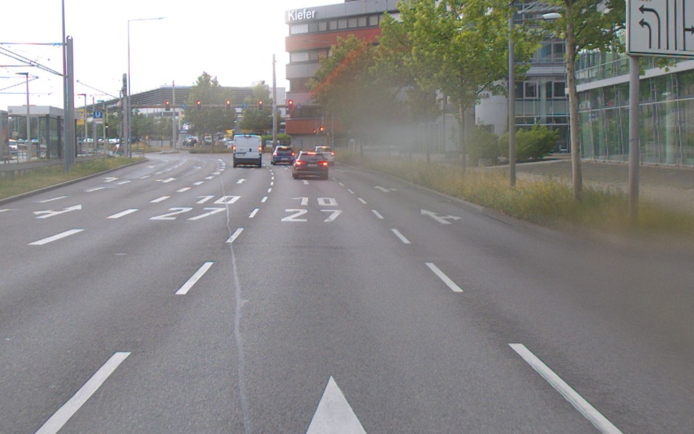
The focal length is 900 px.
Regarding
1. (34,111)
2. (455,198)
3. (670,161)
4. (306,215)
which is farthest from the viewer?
(34,111)

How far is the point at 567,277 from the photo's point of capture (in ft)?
39.9

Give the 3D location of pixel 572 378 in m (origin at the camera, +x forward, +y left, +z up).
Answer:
(6.53, -1.62, -1.10)

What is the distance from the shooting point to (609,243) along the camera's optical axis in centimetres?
1548

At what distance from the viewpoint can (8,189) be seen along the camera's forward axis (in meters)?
30.8

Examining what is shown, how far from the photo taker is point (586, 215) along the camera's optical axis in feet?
60.8

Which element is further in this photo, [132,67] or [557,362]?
[132,67]

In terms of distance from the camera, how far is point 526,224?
2079 cm

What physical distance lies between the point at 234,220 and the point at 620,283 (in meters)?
11.5

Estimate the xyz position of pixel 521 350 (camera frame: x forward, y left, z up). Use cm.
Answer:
(741, -143, -104)

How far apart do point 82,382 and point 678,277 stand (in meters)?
8.64

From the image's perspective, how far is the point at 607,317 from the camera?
898 cm

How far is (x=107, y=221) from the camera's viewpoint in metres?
20.5

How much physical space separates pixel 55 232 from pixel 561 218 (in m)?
10.3

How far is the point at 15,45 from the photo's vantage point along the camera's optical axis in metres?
49.2

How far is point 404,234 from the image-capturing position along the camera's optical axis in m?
18.2

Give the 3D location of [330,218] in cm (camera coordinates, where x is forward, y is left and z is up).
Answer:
(2225, 40, -4)

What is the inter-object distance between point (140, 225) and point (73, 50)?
33684mm

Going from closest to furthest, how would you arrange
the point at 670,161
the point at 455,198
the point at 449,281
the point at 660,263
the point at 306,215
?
the point at 449,281
the point at 660,263
the point at 306,215
the point at 455,198
the point at 670,161

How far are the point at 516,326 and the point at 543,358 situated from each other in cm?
136

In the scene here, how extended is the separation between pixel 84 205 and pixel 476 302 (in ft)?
60.6

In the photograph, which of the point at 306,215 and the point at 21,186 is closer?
the point at 306,215

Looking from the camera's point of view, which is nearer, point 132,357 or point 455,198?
point 132,357
